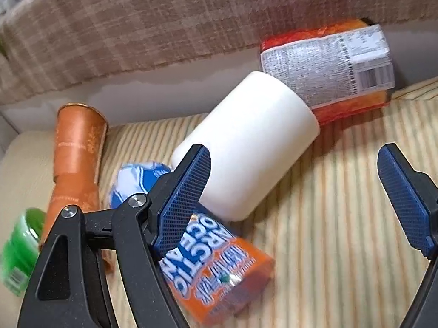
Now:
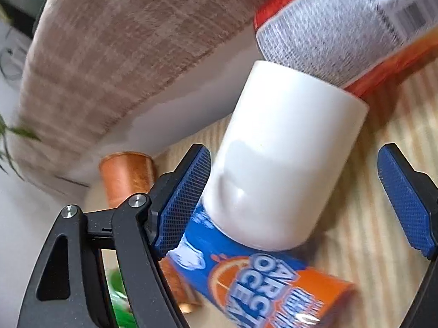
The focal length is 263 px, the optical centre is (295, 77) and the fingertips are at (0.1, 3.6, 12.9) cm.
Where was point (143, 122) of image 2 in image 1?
[113, 91]
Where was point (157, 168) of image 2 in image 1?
[109, 135]
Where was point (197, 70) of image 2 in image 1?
[189, 66]
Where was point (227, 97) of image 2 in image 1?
[201, 99]
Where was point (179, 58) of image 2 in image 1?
[183, 49]
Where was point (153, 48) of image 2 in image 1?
[169, 32]
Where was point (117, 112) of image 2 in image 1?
[99, 70]
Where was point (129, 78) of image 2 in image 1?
[133, 45]
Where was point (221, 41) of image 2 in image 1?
[222, 52]
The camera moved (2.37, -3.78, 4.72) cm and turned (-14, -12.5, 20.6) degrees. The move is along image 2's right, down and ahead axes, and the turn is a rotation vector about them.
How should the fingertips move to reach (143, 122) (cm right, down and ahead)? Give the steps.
Same point in image 1: (113, 91)
Lens distortion: too large to triangulate
Estimated depth ≈ 25.2 cm
Right of the camera ≈ -16.7 cm
Down from the camera ≈ 5.0 cm
From the fingertips = (right, down, depth) − fingertips = (-16.7, 5.0, 25.2) − (0.1, 3.6, 12.9) = (-16.8, 1.4, 12.3) cm
Between the fingers? no
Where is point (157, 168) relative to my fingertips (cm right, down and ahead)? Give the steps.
Same point in image 1: (109, 135)
Lens distortion: too large to triangulate
Estimated depth ≈ 26.6 cm
Right of the camera ≈ -16.2 cm
Down from the camera ≈ 10.8 cm
From the fingertips = (right, down, depth) − fingertips = (-16.2, 10.8, 26.6) − (0.1, 3.6, 12.9) = (-16.3, 7.2, 13.7) cm
Between the fingers? no
